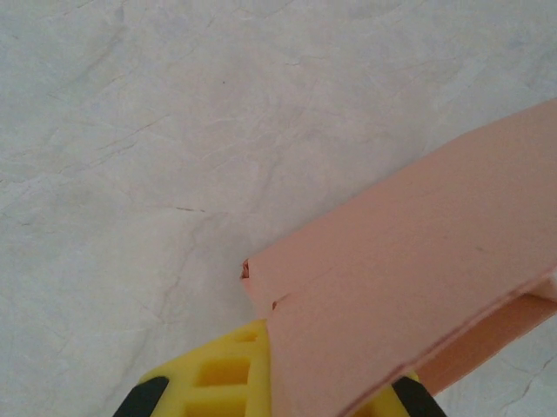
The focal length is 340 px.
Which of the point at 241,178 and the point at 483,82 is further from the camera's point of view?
the point at 483,82

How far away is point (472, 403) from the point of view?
0.726 feet

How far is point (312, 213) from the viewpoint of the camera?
0.729 feet

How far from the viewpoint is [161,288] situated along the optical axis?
0.20 metres

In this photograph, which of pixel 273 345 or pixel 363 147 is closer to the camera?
pixel 273 345

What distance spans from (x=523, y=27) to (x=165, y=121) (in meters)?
0.28

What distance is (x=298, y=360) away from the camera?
69mm

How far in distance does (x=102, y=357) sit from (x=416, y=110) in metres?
0.26

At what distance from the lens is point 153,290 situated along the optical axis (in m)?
0.20

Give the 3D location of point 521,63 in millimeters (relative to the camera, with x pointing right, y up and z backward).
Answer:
(190, 112, -259)

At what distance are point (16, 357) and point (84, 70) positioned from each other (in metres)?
0.17

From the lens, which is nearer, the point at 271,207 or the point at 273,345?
the point at 273,345

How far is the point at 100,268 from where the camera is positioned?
0.659 ft

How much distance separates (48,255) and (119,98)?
10.5 cm

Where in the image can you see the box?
(418,287)

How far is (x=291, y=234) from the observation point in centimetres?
21.8

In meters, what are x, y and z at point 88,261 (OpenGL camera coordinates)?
(-0.109, -0.030, -0.201)

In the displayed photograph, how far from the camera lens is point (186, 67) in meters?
0.22
